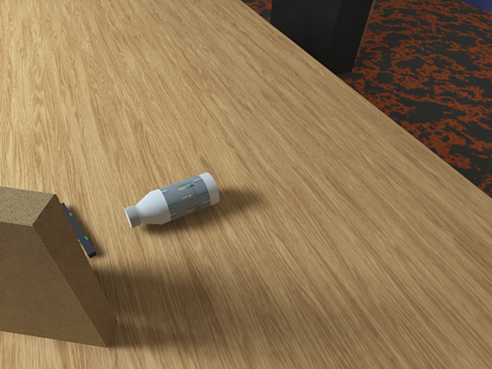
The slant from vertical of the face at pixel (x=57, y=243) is 0°.
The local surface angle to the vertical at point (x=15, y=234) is 0°.
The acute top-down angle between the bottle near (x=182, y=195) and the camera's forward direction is 55°.
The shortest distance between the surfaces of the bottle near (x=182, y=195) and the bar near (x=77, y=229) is 5.4 centimetres.
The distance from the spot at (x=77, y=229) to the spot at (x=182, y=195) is 15.3 centimetres.
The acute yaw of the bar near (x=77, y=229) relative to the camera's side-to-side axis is 49°.
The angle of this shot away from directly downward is 45°.
